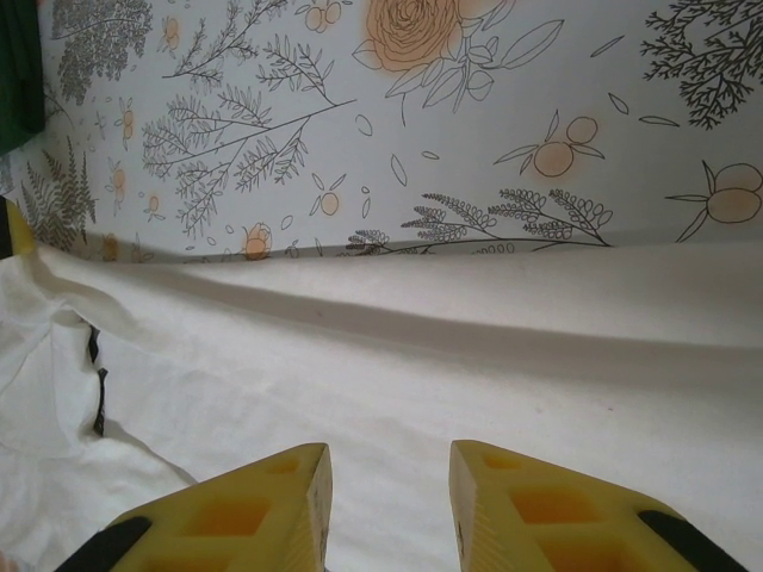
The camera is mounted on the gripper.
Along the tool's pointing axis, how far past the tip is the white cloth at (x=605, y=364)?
Roughly 4cm.
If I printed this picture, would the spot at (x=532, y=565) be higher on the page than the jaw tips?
No.
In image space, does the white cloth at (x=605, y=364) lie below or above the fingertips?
In the shot, the white cloth at (x=605, y=364) is above the fingertips.
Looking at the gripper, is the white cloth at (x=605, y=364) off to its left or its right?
Right, that's it.
